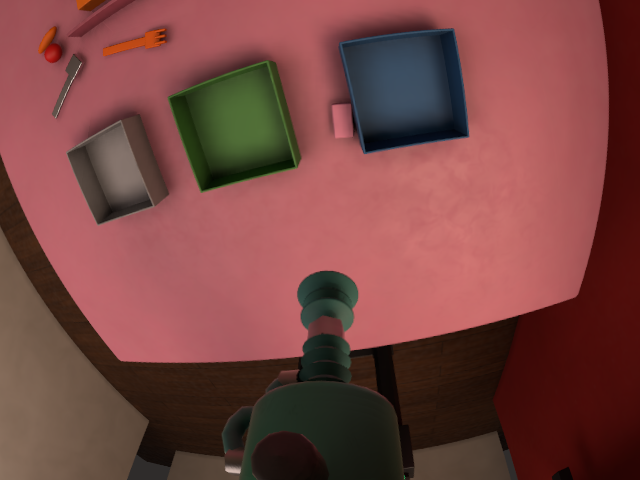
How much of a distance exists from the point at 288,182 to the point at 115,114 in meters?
0.303

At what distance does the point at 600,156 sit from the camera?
0.367m

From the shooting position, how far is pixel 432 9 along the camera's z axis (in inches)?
11.73

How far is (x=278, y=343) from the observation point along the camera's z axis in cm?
60.1

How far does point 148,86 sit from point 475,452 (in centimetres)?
364.6

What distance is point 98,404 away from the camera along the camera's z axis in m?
2.034

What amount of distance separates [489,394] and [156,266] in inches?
102.44

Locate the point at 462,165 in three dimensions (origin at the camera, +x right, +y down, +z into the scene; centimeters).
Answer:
(20.7, -10.8, 40.4)

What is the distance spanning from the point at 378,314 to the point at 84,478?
9.992 ft

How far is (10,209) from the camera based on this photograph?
1351mm

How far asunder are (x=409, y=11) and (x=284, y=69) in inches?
7.15

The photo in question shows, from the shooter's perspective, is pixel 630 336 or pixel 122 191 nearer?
pixel 122 191

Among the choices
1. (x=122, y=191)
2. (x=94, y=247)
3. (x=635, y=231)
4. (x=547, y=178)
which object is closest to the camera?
(x=547, y=178)

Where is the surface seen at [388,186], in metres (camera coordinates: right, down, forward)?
(0.098, -0.077, 0.427)

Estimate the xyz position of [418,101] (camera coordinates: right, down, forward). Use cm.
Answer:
(13.0, -18.3, 36.1)

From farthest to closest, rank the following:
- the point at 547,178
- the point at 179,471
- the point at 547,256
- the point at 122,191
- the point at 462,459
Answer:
the point at 179,471, the point at 462,459, the point at 547,256, the point at 122,191, the point at 547,178

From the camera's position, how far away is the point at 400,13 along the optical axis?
0.306 meters

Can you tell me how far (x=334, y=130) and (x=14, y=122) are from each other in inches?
25.58

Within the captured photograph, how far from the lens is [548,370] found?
121.7cm

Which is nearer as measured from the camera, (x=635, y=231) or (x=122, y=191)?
(x=122, y=191)

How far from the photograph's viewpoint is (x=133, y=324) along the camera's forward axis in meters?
0.609

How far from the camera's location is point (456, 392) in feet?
6.563

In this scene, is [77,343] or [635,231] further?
[77,343]
